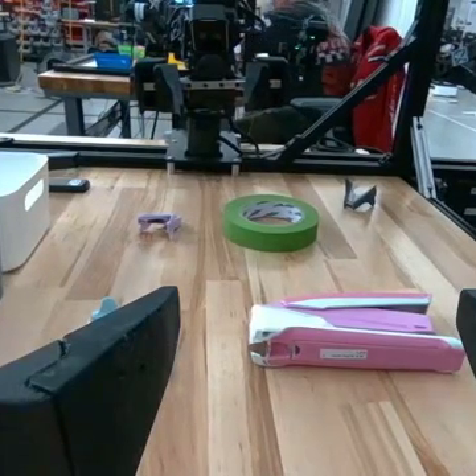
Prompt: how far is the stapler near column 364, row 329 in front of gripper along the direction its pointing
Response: around 19.7 centimetres

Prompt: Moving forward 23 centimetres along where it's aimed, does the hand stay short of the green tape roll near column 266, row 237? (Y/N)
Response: Y

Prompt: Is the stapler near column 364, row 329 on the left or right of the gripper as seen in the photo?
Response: right

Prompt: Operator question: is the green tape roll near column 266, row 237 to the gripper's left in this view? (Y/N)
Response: Y

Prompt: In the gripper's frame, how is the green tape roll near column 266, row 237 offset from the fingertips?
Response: left by 3.5 centimetres, then down by 11.1 centimetres, then forward by 37.7 centimetres

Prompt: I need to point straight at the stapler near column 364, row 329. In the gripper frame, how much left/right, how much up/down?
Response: right by 5.1 centimetres, then down by 12.5 centimetres

